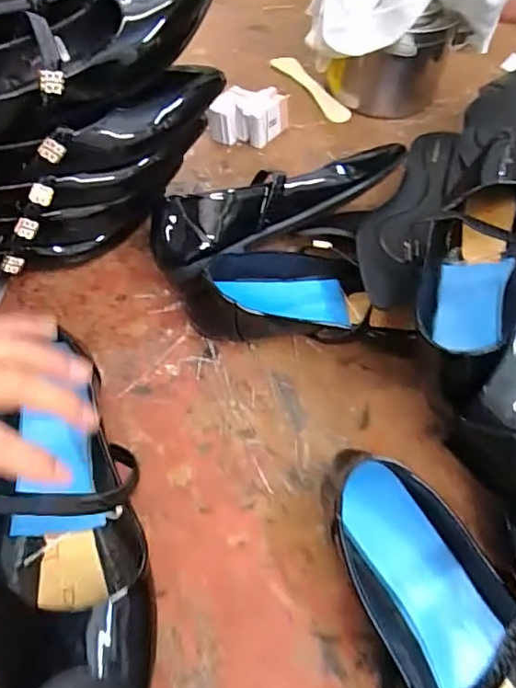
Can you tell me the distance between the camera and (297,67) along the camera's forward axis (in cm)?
63.0

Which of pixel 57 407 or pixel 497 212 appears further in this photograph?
pixel 497 212

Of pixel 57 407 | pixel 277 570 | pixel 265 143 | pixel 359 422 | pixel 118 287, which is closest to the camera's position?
pixel 57 407

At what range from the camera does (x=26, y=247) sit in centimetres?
42.0

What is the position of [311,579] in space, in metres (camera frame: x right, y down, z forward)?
(0.031, 0.135, 0.350)

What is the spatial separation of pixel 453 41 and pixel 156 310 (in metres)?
0.43

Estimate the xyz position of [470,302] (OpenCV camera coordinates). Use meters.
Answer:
(0.156, -0.034, 0.399)

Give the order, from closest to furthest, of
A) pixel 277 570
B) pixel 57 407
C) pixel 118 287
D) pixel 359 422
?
1. pixel 57 407
2. pixel 277 570
3. pixel 359 422
4. pixel 118 287

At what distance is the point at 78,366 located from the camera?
28.9cm

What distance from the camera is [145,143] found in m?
0.39

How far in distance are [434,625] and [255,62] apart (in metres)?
0.61

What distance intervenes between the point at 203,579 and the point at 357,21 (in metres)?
0.48

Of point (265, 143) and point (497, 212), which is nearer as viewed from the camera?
point (497, 212)

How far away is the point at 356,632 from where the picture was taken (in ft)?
1.11

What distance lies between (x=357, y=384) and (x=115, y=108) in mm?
270

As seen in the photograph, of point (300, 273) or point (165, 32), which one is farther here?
point (300, 273)

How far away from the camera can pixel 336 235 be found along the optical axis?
1.473ft

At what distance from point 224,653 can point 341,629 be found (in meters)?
0.07

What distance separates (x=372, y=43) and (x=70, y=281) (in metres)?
0.35

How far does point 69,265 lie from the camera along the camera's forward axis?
45.0 cm

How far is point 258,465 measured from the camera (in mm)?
380

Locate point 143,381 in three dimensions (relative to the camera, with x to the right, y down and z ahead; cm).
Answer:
(-8.5, 2.4, 40.7)

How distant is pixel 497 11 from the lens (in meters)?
0.50
